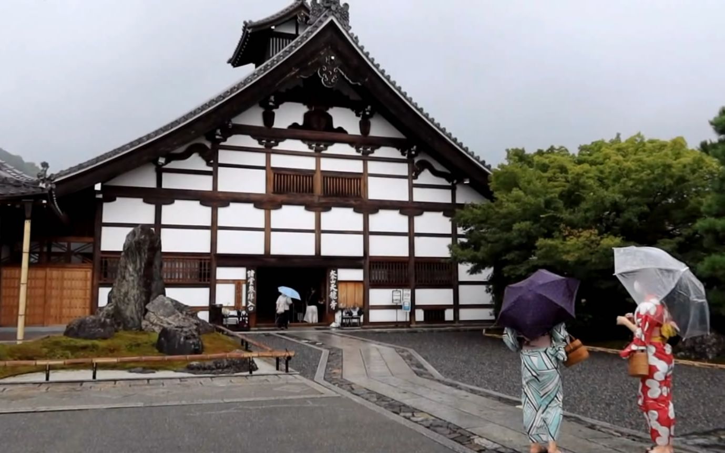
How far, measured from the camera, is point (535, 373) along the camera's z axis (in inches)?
198

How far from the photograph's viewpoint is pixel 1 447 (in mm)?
5273

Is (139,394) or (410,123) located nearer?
(139,394)

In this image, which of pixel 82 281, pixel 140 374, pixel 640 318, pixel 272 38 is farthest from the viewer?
pixel 272 38

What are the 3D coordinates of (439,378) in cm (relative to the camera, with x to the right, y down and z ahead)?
(125, 247, 966)

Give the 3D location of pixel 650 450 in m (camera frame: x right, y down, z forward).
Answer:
(2.45, 1.91, 5.06)

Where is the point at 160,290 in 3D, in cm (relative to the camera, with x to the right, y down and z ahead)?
(-443, 141, 1299)

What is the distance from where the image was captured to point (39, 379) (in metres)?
8.76

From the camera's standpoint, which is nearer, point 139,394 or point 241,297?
point 139,394

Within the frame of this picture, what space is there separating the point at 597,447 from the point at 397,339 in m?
11.0

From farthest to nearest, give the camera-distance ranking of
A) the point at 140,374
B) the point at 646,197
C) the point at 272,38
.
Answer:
the point at 272,38, the point at 646,197, the point at 140,374

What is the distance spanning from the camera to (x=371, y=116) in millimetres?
20734

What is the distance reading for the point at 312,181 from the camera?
19.9 m

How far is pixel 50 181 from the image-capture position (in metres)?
14.7

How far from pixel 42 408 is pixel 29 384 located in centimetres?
187

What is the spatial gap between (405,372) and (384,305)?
9.92 meters

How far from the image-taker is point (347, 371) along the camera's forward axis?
33.9 feet

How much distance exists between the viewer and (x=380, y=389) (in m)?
8.47

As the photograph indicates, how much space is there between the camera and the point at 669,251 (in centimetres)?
1291

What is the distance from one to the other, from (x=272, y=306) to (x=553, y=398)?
69.8 feet

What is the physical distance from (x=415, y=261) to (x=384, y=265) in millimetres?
1082

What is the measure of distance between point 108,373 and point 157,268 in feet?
12.7

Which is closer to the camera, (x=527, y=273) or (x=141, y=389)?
(x=141, y=389)
